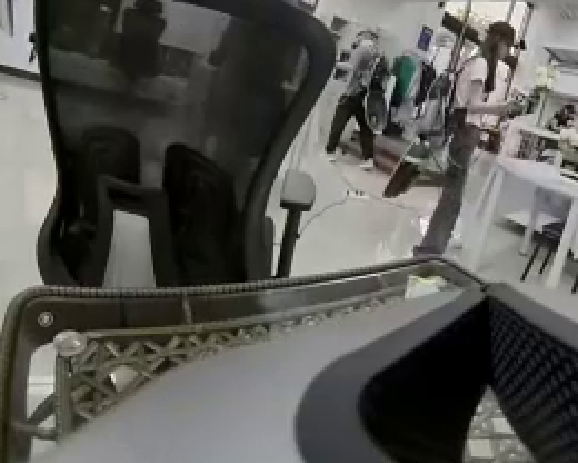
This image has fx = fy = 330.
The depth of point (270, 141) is 53.2 cm.
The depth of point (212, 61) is 47.1 cm.
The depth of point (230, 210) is 61.7 cm.
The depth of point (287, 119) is 49.6 cm.
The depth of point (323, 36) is 43.6 cm.
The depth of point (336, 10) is 408.8 cm.
